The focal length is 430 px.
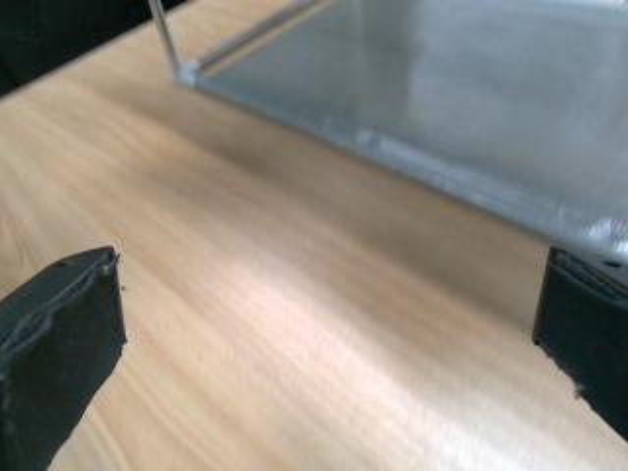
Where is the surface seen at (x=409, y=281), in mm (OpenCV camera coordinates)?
(49, 24, 226)

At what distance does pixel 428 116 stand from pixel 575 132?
92mm

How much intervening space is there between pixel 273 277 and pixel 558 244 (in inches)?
5.93

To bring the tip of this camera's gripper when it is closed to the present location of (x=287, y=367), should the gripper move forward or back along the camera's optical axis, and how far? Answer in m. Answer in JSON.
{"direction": "forward", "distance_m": 0.091}

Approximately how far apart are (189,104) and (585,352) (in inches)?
14.34

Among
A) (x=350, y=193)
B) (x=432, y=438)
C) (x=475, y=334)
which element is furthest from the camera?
(x=350, y=193)

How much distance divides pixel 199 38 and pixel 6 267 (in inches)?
12.17

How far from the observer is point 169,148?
0.34 meters

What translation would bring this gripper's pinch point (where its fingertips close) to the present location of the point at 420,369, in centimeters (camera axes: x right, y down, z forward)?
(4.6, 5.2, 8.3)

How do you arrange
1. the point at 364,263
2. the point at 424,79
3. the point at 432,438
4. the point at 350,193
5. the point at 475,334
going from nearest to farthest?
the point at 432,438, the point at 475,334, the point at 364,263, the point at 350,193, the point at 424,79

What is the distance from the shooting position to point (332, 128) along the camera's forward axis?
0.32 meters

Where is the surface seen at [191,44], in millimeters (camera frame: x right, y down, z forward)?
(-132, -206, 449)

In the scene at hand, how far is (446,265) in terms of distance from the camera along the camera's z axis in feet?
0.75

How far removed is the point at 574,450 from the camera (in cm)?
16.7

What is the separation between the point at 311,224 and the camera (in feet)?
0.86

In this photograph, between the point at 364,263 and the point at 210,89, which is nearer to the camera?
the point at 364,263

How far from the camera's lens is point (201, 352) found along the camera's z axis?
0.21m

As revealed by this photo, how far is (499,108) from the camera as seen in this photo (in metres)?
0.31

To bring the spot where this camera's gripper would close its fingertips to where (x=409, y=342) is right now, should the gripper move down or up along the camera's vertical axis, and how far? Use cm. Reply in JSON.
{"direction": "down", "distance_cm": 4.2}

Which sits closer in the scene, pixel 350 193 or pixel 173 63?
pixel 350 193

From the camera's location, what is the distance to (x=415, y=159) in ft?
0.93

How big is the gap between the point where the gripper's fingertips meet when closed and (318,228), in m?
0.15

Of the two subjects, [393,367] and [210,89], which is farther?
[210,89]

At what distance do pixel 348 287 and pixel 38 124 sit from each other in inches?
13.81

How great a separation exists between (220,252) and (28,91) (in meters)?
0.35

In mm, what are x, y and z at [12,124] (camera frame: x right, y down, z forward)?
(-294, -108, 396)

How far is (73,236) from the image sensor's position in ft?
0.94
